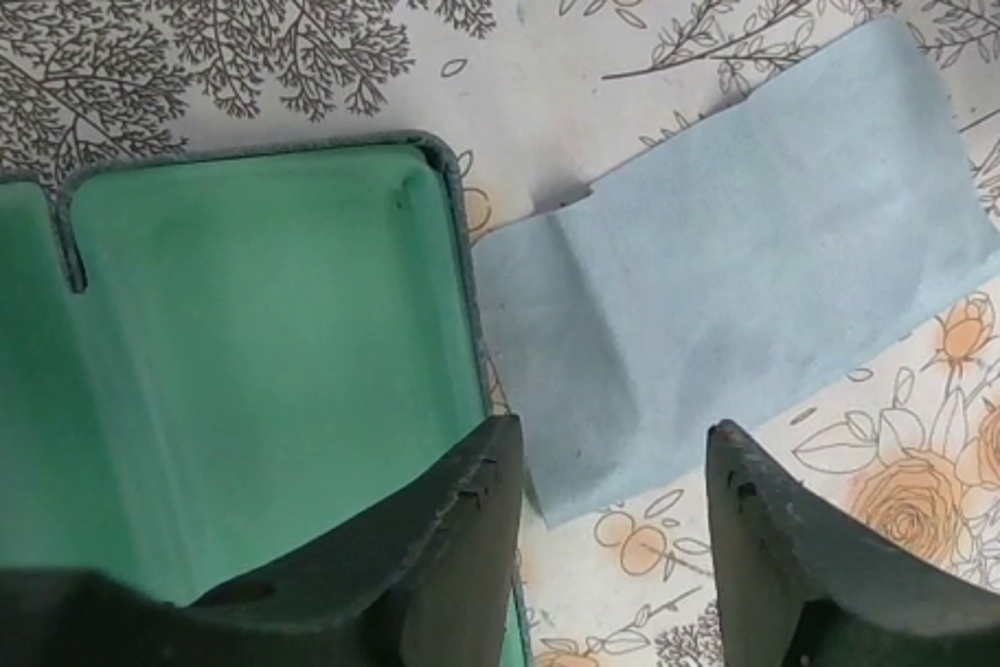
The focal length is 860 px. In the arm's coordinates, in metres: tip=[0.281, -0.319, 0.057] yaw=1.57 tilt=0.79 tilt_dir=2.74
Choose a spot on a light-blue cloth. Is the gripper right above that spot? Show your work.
Light-blue cloth: at (766, 249)
Spot straight below the gripper: (539, 385)
Gap right in the image: about 0.056 m
Gap up in the image: about 0.030 m
Image right, in the arm's axes = (cos(yaw), sin(yaw)) = (cos(1.57), sin(1.57)) = (0.001, 1.000)
Image up, in the arm's axes = (-sin(yaw), cos(yaw)) = (-1.000, 0.001)
Move = gap right * image right + gap up * image up = 0.056 * (0.001, 1.000) + 0.030 * (-1.000, 0.001) = (-0.030, 0.056) m
Goal = tip + move = (0.281, -0.319) + (-0.030, 0.056) = (0.251, -0.263) m
Distance to move = sqrt((-0.030)^2 + 0.056^2) = 0.064 m
Lined up (within 0.02 m)? 0.064 >= 0.02, so no
